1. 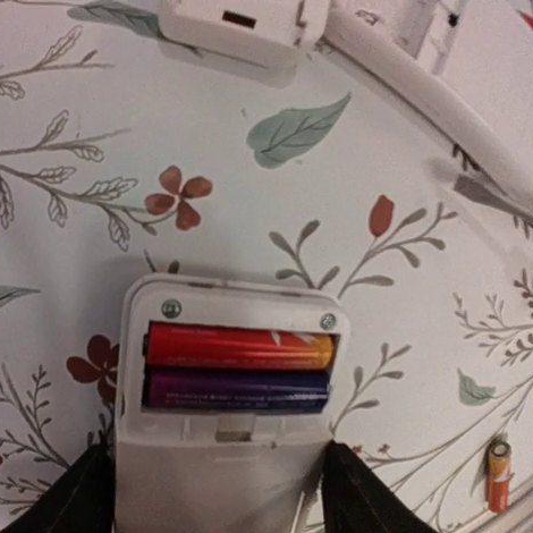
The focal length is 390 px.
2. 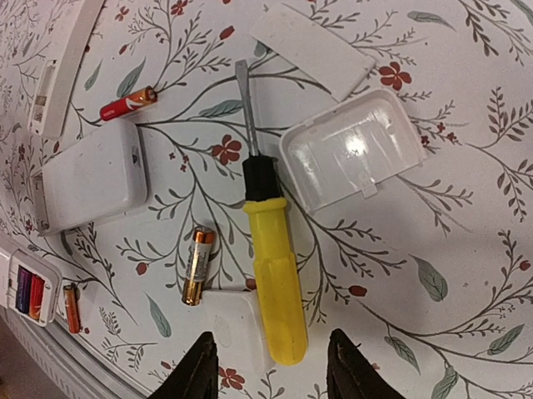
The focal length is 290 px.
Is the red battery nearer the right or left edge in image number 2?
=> Left
